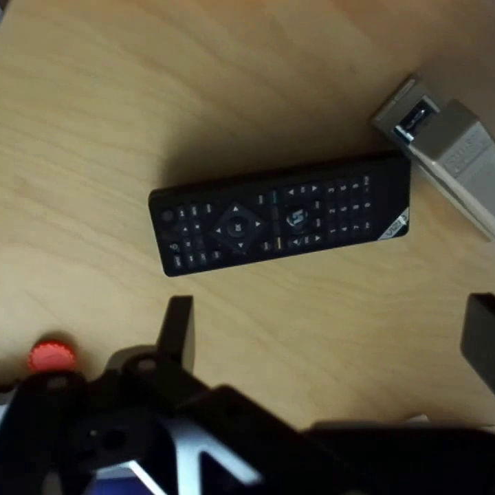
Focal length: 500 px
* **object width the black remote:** 5.2 cm.
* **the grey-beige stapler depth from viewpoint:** 28.0 cm.
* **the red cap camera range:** 35.6 cm.
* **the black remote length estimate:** 15.6 cm.
